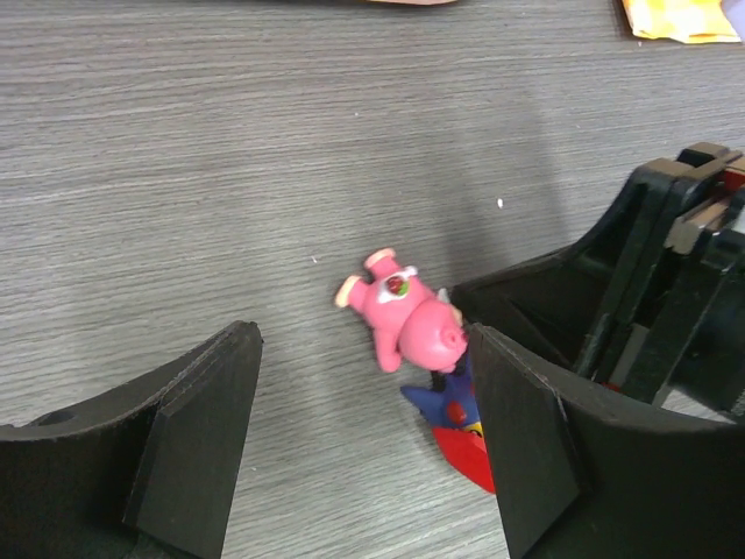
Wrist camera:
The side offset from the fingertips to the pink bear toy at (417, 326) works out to 24 millimetres right.
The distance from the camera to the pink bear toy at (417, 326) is 210 millimetres.
